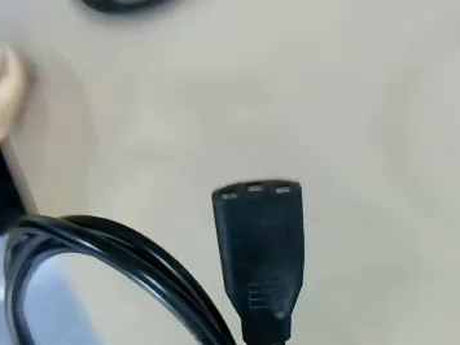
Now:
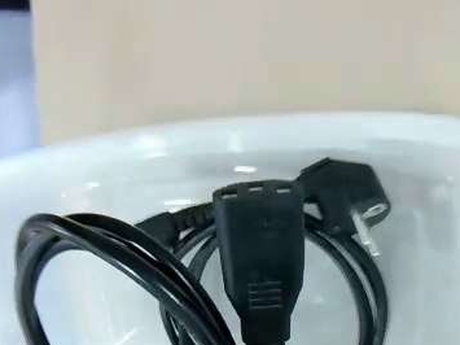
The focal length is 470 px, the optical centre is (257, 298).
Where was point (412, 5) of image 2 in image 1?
[355, 332]
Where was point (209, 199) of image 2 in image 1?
out of view
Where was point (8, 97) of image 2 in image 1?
hidden
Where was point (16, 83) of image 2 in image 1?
hidden
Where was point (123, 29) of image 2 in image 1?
out of view
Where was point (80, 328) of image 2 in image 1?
out of view
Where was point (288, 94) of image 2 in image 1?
out of view
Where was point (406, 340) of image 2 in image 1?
out of view
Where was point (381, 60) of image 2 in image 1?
out of view
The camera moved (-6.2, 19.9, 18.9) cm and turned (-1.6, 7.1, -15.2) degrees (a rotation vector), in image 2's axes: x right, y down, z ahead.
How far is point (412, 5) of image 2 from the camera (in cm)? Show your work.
In image 1: (355, 332)
Lens distortion: too large to triangulate
Estimated depth: about 22.1 cm
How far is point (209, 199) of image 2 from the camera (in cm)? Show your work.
In image 1: out of view, so can't triangulate
Estimated depth: about 30.0 cm
